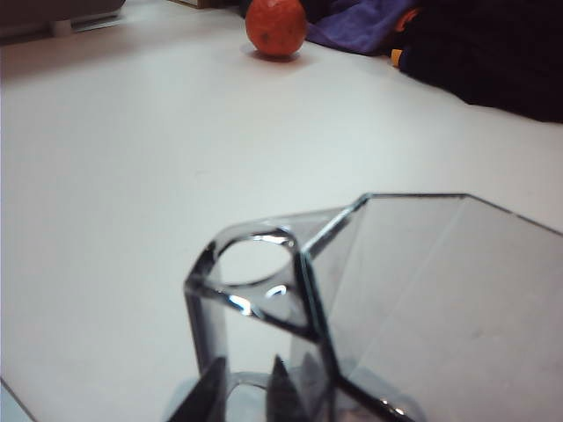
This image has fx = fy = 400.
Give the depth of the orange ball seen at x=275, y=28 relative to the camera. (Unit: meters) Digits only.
0.49
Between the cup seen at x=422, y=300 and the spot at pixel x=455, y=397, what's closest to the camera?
spot at pixel x=455, y=397
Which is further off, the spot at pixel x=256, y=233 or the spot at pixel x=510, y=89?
spot at pixel x=510, y=89
